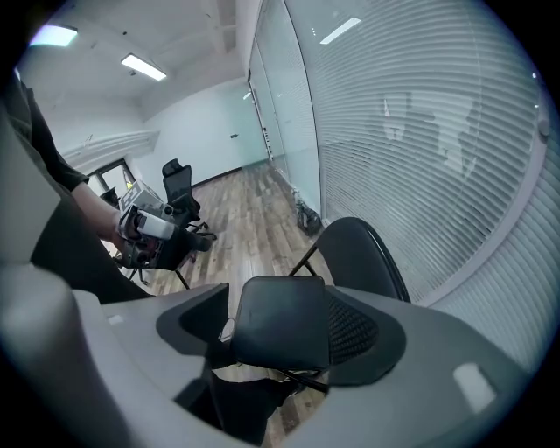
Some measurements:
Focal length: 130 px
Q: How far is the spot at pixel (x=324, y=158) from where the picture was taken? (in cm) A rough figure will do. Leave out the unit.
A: 97
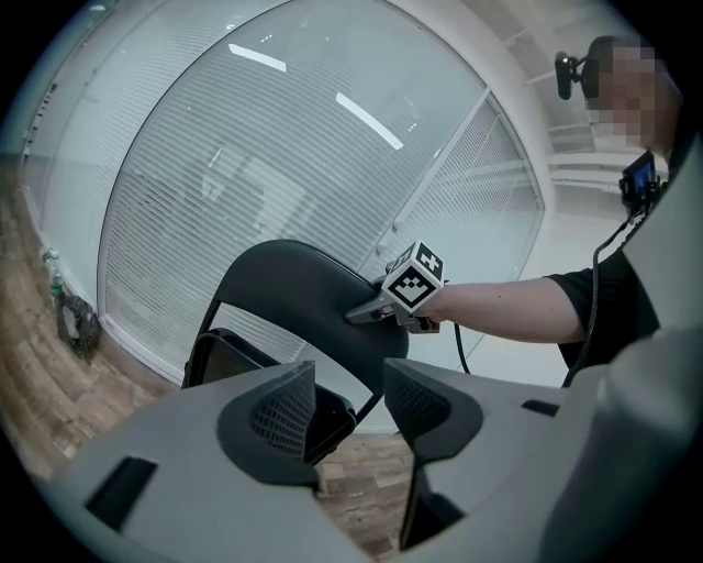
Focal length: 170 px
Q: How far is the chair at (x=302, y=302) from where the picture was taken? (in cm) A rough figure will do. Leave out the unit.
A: 32
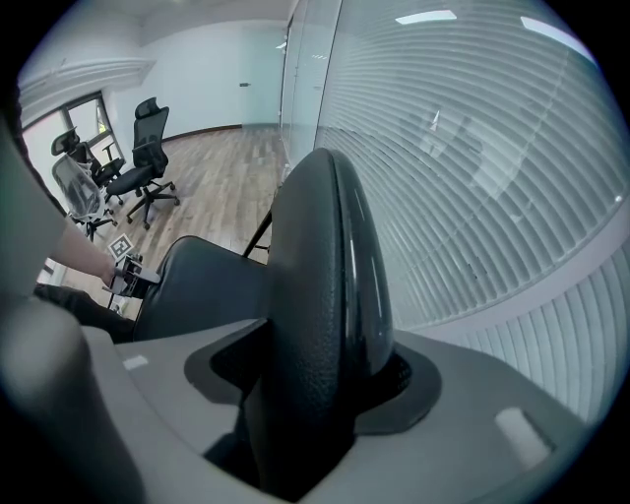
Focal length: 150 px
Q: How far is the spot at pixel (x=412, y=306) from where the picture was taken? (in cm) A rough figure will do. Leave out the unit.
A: 34
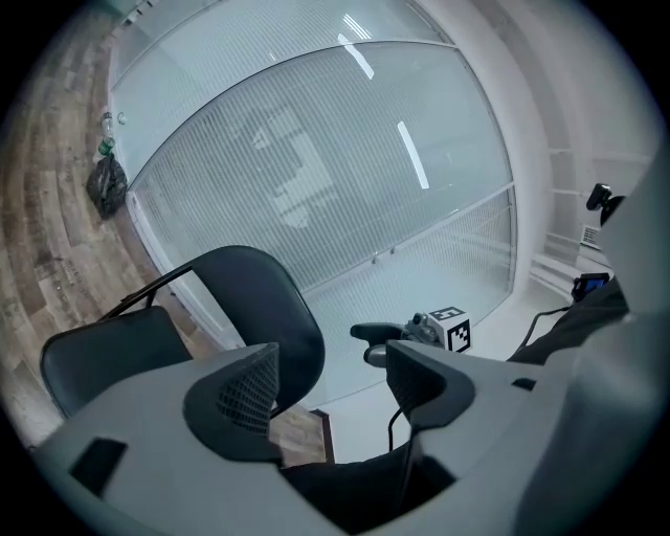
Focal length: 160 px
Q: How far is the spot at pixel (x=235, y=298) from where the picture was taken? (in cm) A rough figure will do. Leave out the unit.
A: 33
